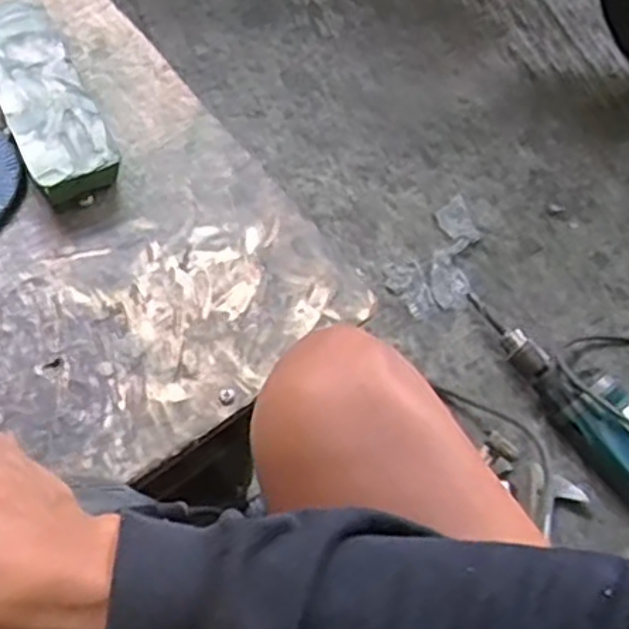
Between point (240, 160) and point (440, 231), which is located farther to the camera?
point (440, 231)

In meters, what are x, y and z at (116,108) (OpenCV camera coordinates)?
(-0.157, -0.163, 0.616)

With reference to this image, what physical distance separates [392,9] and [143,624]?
118.9cm

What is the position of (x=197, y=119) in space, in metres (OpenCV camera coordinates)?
(-0.093, -0.155, 0.624)

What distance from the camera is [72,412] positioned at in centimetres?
51.4

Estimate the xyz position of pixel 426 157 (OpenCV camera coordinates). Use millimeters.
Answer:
(159, -227, 1170)

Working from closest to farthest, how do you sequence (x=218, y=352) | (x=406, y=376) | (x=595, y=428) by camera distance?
1. (x=406, y=376)
2. (x=218, y=352)
3. (x=595, y=428)

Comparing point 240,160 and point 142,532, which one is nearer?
point 142,532

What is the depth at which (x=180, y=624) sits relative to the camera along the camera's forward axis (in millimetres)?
300

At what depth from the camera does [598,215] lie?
1.175m

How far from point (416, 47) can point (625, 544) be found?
788 millimetres

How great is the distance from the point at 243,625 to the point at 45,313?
30.9 cm

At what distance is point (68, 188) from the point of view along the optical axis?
0.550 meters

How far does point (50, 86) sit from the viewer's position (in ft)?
1.897

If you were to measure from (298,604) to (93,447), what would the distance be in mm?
240

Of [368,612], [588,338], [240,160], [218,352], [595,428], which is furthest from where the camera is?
[588,338]

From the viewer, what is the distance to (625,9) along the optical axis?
1.210 m

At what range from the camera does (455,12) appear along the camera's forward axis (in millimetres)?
1334

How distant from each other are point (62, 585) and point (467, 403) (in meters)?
0.766

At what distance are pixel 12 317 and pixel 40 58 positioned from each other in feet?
0.668

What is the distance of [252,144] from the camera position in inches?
45.54

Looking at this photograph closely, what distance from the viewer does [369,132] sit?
3.900 ft

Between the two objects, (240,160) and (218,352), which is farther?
(240,160)
